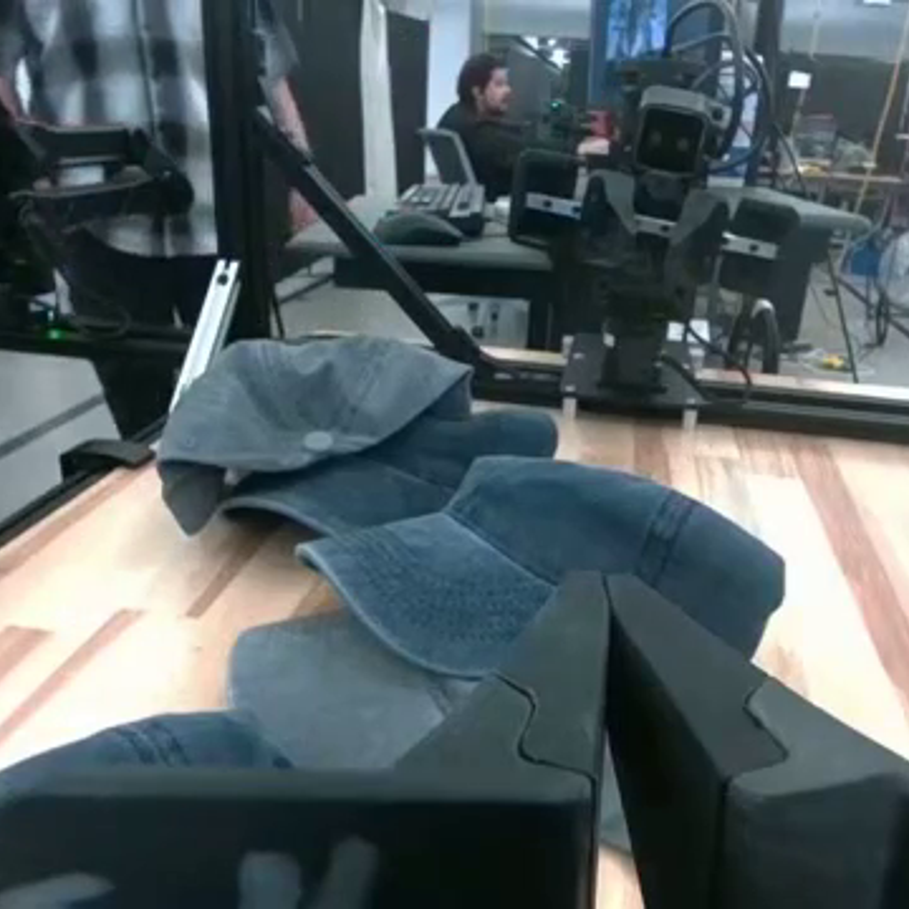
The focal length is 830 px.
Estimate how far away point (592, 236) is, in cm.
54.4
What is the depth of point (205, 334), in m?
0.71
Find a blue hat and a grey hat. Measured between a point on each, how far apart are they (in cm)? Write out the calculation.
Blue hat: pixel (377, 488), depth ≈ 51.1 cm
Grey hat: pixel (349, 705), depth ≈ 32.2 cm
Gap in the image plane ≈ 8.2 cm
Depth gap = 51.1 - 32.2 = 18.9 cm
Total distance = √(gap in the image plane² + depth gap²) = √(8.2² + 18.9²) = 20.6 cm
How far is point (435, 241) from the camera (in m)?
1.14
